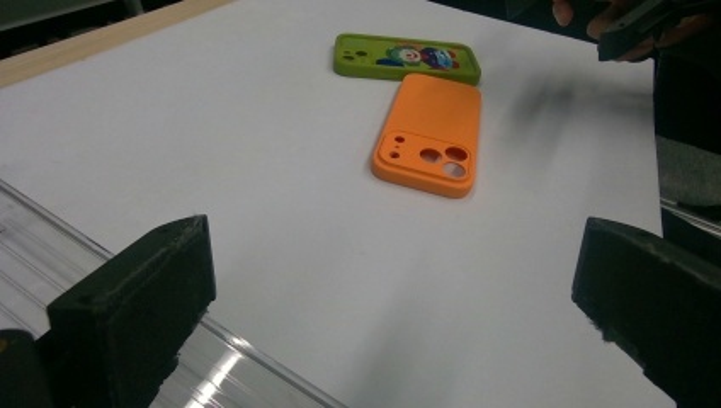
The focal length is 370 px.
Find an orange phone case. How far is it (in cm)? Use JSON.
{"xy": [427, 148], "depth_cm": 27.0}
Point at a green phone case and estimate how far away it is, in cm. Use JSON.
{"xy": [380, 56], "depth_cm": 37.3}
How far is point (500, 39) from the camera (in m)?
0.461
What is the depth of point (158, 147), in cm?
26.0
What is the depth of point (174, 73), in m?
0.329
